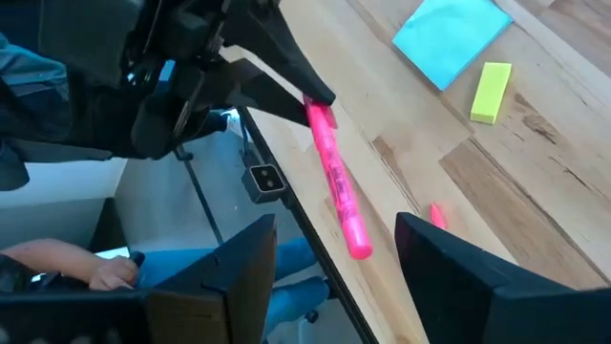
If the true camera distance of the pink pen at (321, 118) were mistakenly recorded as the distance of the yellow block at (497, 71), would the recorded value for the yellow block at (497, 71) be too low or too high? too low
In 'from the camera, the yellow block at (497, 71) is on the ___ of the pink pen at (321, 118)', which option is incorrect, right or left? left
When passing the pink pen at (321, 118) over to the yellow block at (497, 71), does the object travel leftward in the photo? no
